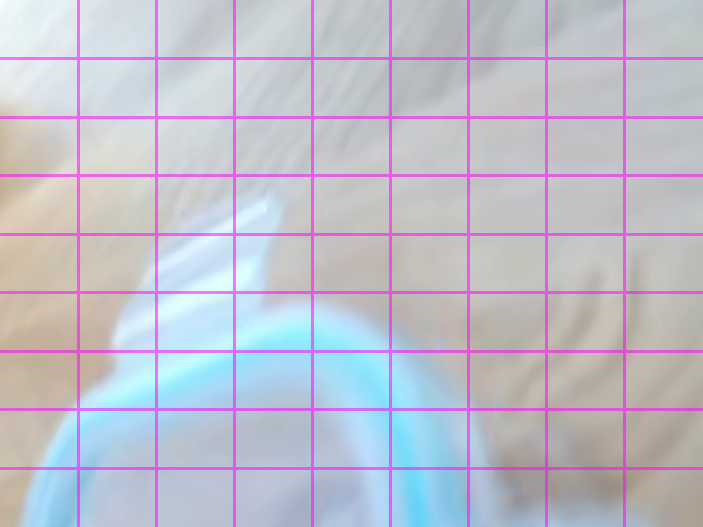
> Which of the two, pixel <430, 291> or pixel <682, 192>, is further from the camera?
Pixel <430, 291>.
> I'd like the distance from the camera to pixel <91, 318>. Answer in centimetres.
35.0 cm.
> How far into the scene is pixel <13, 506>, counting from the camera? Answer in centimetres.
37.1 cm.
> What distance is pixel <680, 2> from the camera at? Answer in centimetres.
20.8 cm.
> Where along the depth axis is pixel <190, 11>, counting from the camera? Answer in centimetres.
33.2 cm.
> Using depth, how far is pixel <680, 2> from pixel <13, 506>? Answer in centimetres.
27.8 cm.
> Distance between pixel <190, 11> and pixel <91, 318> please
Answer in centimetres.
10.5 cm.
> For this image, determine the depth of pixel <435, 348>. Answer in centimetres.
24.1 cm.
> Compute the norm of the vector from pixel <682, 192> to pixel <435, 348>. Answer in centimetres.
6.7 cm.
